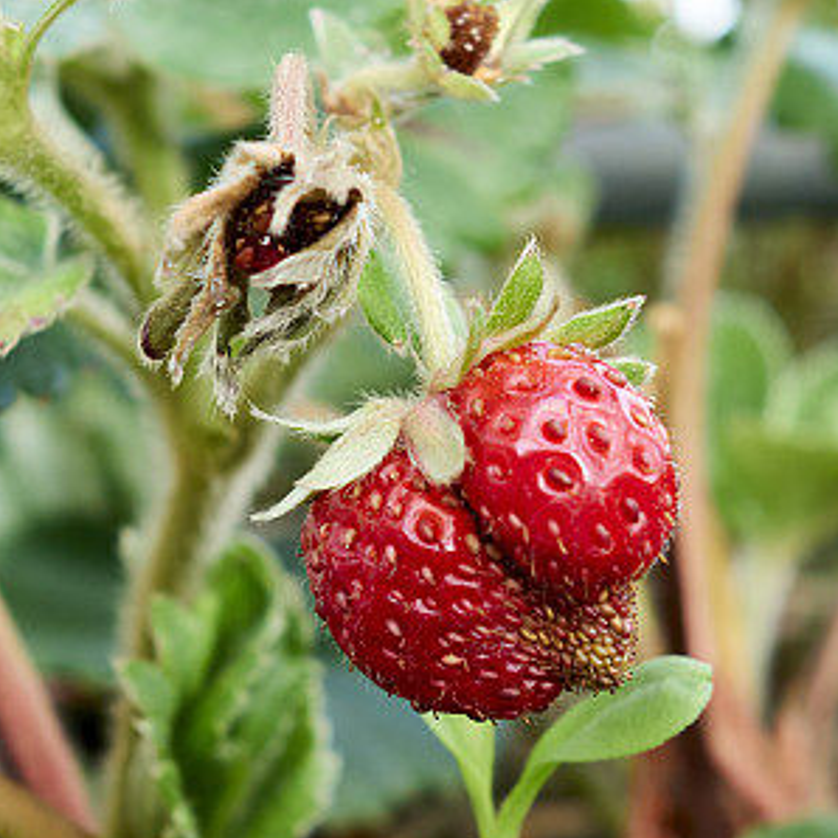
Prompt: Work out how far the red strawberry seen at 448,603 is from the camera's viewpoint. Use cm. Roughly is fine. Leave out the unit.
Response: 16

